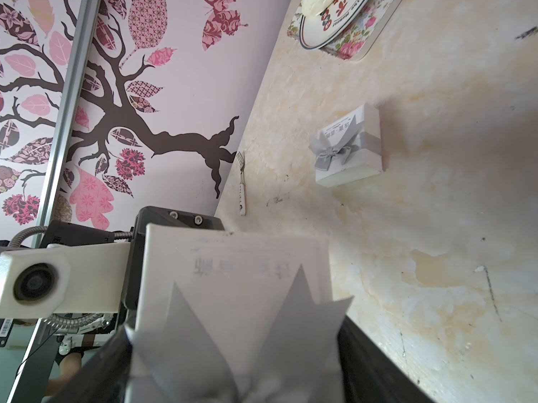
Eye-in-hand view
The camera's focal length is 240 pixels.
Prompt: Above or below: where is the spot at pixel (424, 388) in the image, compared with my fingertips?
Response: In the image, the spot at pixel (424, 388) is below the fingertips.

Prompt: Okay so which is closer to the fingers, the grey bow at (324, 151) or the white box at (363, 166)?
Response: The white box is nearest.

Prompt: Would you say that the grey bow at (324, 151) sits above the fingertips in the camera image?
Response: Yes.

